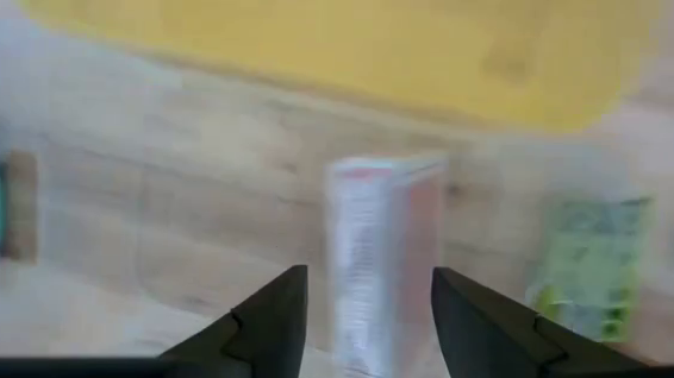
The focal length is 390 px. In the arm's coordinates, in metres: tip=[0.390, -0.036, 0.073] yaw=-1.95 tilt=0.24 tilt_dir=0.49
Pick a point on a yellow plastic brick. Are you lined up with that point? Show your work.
Yellow plastic brick: at (520, 63)
Spot straight below the gripper: (388, 221)
Offset right in the picture ≈ 0.053 m
Offset up in the picture ≈ 0.070 m
Picture right, in the arm's axes = (cos(yaw), sin(yaw)) = (cos(-1.95), sin(-1.95)) = (-0.370, -0.929)
Picture up, in the arm's axes = (-sin(yaw), cos(yaw)) = (0.929, -0.370)
Move = offset right * picture right + offset up * picture up = 0.053 * (-0.370, -0.929) + 0.070 * (0.929, -0.370) = (0.045, -0.075) m
Target = tip + move = (0.390, -0.036) + (0.045, -0.075) = (0.435, -0.111) m
Distance to move = sqrt(0.045^2 + (-0.075)^2) = 0.087 m
Lined up (within 0.02 m)? 0.087 >= 0.02, so no
